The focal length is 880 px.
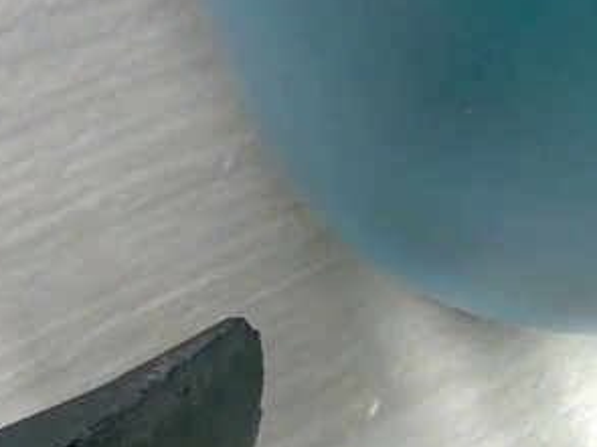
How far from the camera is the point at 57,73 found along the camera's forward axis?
10.94 inches

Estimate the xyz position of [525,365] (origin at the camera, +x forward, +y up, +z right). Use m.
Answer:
(0.265, -0.044, 0.070)

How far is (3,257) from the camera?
26.9cm

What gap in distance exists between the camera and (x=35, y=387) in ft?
0.862

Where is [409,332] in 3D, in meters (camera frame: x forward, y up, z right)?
(0.267, -0.033, 0.034)

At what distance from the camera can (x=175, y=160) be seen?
274mm

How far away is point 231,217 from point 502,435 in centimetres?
10.5

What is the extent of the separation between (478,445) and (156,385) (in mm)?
170

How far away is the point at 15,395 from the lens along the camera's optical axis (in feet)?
0.860

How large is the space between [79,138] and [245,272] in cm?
6.1

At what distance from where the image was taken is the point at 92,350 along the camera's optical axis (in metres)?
0.265

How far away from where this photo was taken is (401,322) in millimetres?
267

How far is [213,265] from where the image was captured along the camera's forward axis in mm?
269

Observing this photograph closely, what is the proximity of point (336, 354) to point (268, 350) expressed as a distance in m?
0.020

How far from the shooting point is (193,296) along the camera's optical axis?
10.54 inches

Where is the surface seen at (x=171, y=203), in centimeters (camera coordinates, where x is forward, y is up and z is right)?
(27.2, 0.6, -3.5)

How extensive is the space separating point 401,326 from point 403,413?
1.02 inches

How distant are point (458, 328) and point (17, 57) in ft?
0.495
